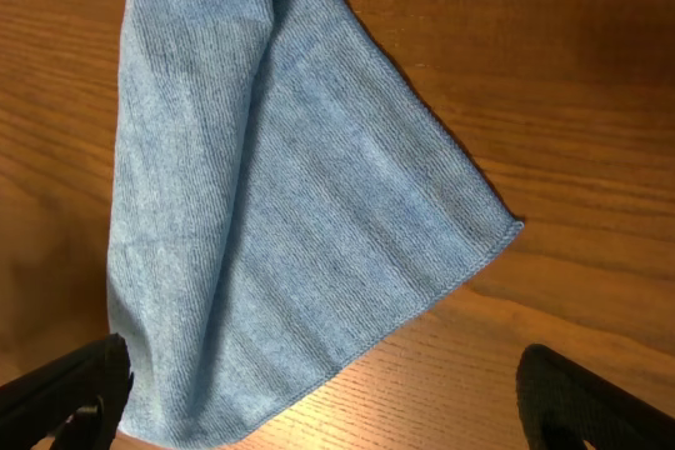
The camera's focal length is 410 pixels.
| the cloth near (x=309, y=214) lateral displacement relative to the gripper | Left: 0.8 cm |
